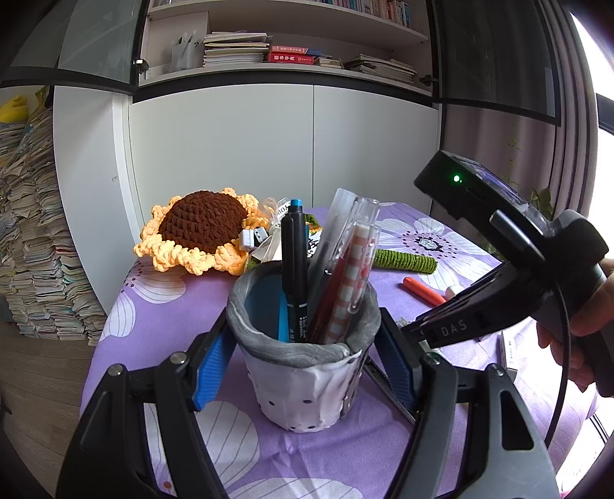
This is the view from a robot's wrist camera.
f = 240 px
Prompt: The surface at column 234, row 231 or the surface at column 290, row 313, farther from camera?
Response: surface at column 234, row 231

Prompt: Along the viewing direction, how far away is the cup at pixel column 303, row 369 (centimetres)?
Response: 7.4

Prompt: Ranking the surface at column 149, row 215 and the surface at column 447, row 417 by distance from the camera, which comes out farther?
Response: surface at column 149, row 215

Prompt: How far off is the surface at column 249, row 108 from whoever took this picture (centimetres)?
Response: 51.4

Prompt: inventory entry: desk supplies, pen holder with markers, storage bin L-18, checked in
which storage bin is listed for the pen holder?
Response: it's listed under storage bin L-18.

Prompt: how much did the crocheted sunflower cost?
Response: i can't tell its price from a photo.

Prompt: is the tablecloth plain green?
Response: no, it's purple with a white flower pattern.

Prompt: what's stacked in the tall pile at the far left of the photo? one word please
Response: papers

